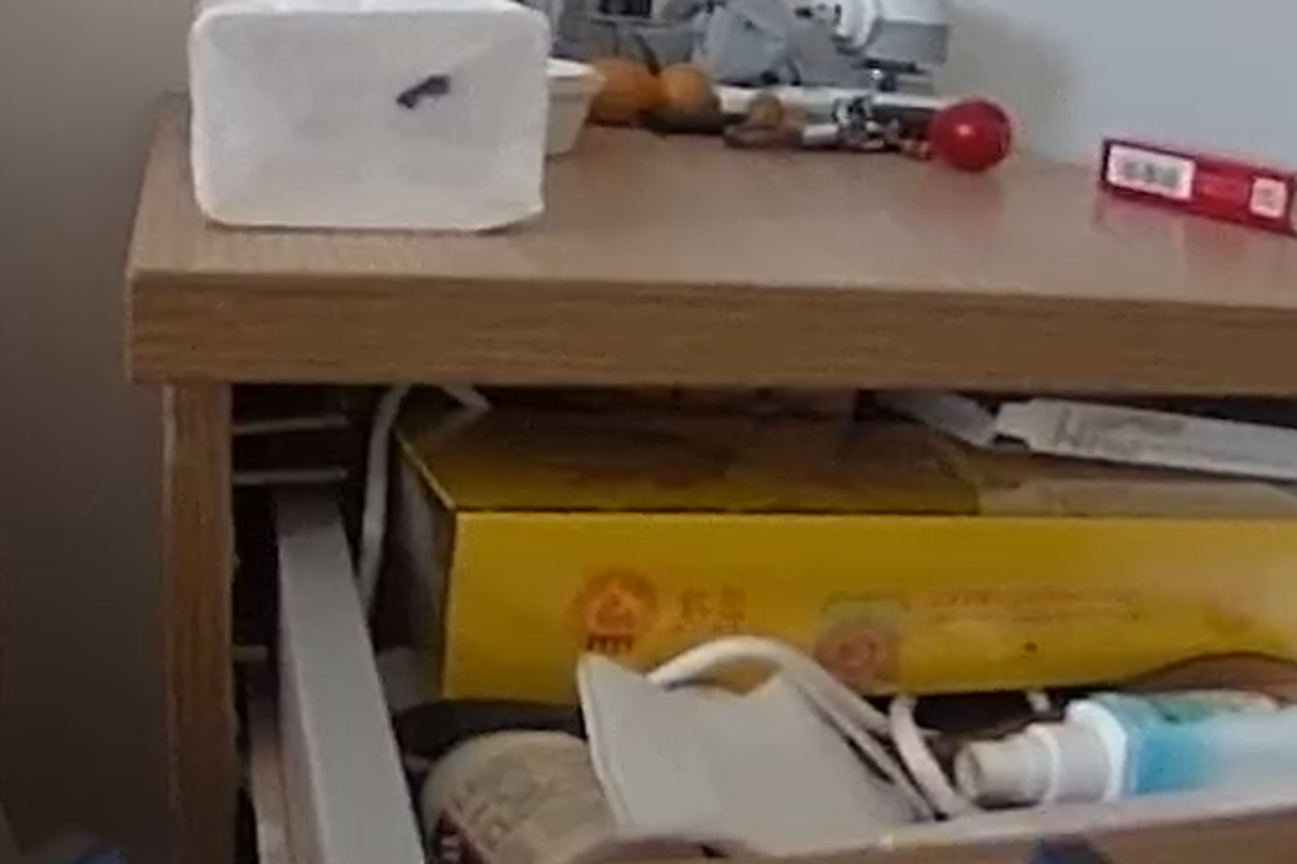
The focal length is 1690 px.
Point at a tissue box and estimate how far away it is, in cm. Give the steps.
Location: (333, 106)
Edges: (193, 104), (544, 112)
Apparent size = √((544 - 193)² + (112 - 104)²) = 351 px
True size ≈ 8.9 cm
Depth = focal length · true size / apparent size = 1690 · 8.9 / 351 = 42.9 cm
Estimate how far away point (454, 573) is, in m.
0.399
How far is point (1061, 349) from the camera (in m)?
0.420
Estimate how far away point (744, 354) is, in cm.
40.2
